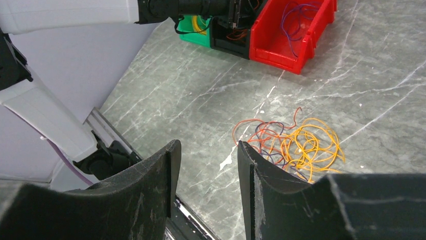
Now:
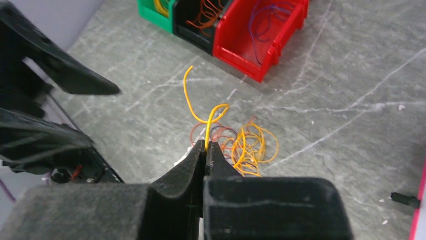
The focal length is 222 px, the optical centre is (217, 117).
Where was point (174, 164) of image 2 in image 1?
[220, 165]
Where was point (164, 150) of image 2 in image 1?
[208, 152]
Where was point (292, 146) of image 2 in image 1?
[342, 131]
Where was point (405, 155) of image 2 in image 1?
out of view
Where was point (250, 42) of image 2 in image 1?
[283, 43]
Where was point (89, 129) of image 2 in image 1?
[137, 143]
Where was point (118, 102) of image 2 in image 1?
[163, 115]
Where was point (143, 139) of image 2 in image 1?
[188, 145]
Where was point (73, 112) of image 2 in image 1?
[123, 130]
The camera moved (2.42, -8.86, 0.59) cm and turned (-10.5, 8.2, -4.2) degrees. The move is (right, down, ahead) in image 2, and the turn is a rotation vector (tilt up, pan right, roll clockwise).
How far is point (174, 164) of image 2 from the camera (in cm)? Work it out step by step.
In image 1: (220, 165)
Lens distortion: small
With the camera's turn undone = (220, 165) rotated by (10.5, -8.2, 4.2) degrees = (186, 123)
Disparity in y = 123 - 164 = -41 px
Pixels from centre = 123 - 117 = 6 px
Depth = (focal length * move down - pixels from centre * move ahead) / disparity = (222 * (-8.86) - 6 * 0.59) / (-41) = (-1966.92 - 3.54) / (-41) = -1970.46 / (-41) = 48.1 cm
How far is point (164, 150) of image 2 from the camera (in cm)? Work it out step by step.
In image 1: (208, 152)
Lens distortion: small
With the camera's turn undone = (208, 152) rotated by (10.5, -8.2, 4.2) degrees = (175, 109)
Disparity in y = 109 - 150 = -41 px
Pixels from centre = 109 - 117 = -8 px
Depth = (focal length * move down - pixels from centre * move ahead) / disparity = (222 * (-8.86) - (-8) * 0.59) / (-41) = (-1966.92 - (-4.72)) / (-41) = -1962.2 / (-41) = 47.9 cm
